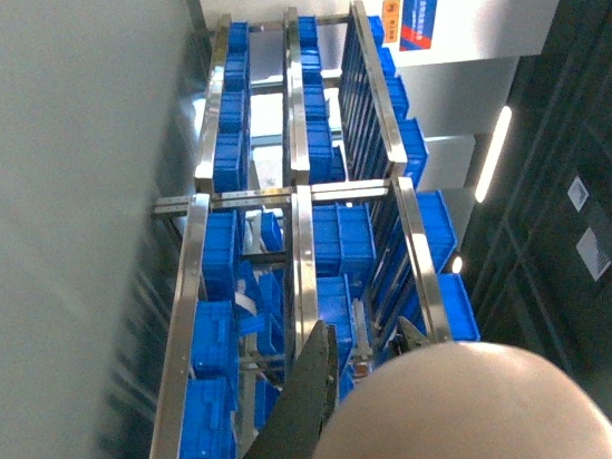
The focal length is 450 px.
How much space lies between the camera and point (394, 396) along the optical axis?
7.8cm

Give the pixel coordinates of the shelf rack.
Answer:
(294, 231)

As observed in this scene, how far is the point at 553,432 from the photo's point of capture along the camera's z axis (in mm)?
66

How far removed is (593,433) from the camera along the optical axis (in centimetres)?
6.7

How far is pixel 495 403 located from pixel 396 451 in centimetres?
1.8

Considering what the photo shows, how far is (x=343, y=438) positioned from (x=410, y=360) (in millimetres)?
21

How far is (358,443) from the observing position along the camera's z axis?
0.235 feet

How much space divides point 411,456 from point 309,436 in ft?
0.056

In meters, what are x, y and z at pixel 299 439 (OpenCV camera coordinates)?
(-0.001, 0.035, 0.073)

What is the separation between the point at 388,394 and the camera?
3.10 inches

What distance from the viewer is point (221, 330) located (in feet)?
6.317

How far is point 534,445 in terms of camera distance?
65 millimetres

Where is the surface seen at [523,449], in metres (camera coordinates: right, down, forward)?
(0.032, 0.032, 0.065)

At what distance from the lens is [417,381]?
0.261ft
